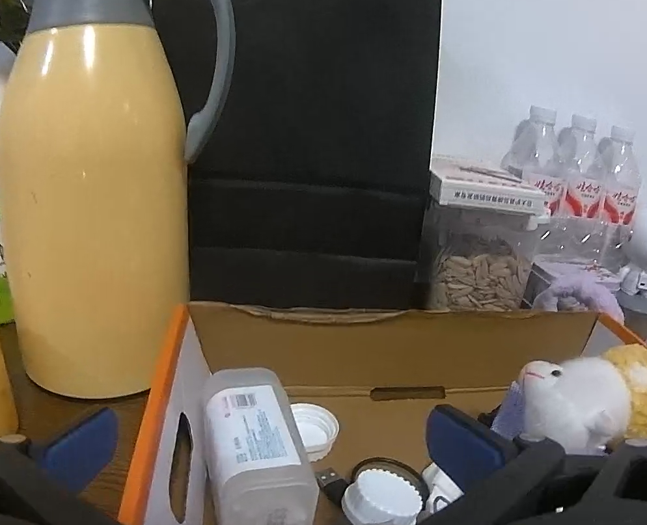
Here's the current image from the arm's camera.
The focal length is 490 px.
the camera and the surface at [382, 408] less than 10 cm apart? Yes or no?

no

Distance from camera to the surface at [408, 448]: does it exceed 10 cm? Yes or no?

yes

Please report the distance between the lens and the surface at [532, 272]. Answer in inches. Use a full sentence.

The surface at [532, 272] sits 19.6 in from the camera.

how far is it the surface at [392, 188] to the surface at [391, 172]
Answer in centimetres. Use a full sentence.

Taking depth into account, the surface at [392, 188] and the surface at [391, 172] are 1.5 cm apart.

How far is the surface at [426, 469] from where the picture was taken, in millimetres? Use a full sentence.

Looking through the camera, the surface at [426, 469] is about 274 mm away.

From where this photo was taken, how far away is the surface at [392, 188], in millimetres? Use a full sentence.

The range from the camera to the surface at [392, 188] is 430 mm.

